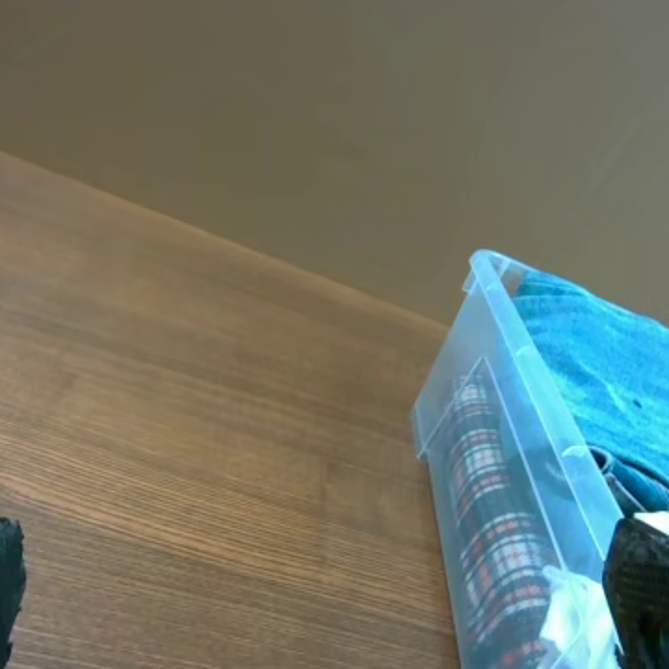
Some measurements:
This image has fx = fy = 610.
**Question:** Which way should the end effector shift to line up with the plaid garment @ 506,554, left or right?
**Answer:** right

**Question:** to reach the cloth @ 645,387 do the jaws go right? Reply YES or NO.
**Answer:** YES

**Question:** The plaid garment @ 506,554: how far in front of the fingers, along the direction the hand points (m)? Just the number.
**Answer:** 0.146

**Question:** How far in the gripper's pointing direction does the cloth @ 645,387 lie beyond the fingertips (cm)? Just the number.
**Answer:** 28.2

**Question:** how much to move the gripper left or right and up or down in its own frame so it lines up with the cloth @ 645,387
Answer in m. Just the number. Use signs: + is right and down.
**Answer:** (0.222, 0.138)

